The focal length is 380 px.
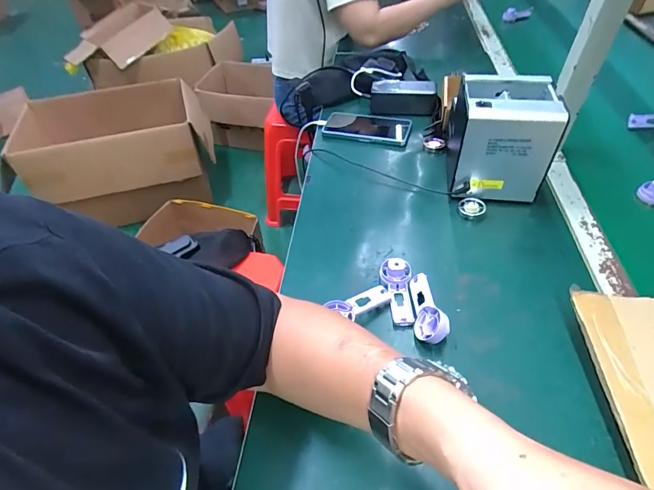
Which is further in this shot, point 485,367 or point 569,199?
point 569,199

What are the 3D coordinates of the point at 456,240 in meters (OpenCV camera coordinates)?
(0.193, -0.006, 0.570)

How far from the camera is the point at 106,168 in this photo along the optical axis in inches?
57.66

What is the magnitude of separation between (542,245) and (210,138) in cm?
131.9

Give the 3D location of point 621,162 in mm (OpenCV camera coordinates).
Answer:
(522, -147, 678)

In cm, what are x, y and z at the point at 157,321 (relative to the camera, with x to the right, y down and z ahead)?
(-10.8, 4.9, 24.4)

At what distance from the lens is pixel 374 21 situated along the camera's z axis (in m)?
1.077

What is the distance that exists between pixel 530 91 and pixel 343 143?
0.320m

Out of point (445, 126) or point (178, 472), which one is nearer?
point (178, 472)

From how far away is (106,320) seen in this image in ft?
0.700

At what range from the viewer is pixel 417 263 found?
0.541 metres

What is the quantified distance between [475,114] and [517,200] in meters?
0.158

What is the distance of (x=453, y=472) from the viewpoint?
0.186 m

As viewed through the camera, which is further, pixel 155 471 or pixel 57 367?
pixel 155 471

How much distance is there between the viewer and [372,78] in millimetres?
869

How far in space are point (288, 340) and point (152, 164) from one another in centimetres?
133.2

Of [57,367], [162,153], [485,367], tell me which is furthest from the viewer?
[162,153]

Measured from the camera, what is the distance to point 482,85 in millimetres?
589

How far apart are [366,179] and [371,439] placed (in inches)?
16.49

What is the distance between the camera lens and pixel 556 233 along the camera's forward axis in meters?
0.559

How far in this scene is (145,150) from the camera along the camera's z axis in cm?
141.5

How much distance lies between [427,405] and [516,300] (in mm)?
321

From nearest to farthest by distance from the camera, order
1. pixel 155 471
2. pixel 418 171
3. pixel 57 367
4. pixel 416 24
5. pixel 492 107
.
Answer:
pixel 57 367 < pixel 155 471 < pixel 492 107 < pixel 418 171 < pixel 416 24
